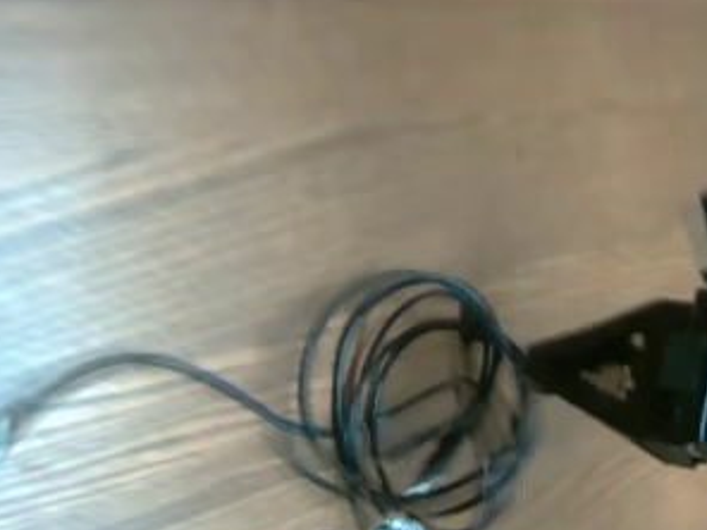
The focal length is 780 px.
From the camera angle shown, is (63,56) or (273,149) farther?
(273,149)

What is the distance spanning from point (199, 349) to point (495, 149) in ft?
0.918

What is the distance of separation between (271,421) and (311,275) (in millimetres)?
93

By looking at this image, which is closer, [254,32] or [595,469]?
[254,32]

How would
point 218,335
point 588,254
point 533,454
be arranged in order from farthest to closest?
1. point 588,254
2. point 533,454
3. point 218,335

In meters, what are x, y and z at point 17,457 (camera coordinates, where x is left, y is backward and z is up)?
(0.166, -0.381, -0.095)

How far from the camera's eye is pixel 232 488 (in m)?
0.439

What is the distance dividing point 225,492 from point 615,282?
0.377m

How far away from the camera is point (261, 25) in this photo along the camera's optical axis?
0.492m

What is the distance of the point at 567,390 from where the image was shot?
1.237 ft

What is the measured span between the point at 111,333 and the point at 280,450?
12.2 cm

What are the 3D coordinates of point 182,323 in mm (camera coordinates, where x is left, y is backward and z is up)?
(96, -436, -33)

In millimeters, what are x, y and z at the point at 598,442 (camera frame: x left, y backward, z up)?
(-195, -610, -142)

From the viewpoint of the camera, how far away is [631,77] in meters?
0.695

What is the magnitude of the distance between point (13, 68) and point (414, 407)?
312 mm

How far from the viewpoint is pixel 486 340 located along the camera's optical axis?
554 mm

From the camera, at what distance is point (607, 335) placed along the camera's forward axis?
14.48 inches

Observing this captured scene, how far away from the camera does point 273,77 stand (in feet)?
1.612

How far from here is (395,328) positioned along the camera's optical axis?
1.693 ft

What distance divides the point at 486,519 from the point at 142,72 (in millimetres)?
369

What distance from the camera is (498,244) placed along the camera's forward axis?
0.577 m

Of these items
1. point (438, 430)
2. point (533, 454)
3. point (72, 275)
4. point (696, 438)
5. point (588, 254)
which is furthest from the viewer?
point (588, 254)

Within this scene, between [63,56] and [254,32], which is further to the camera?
[254,32]
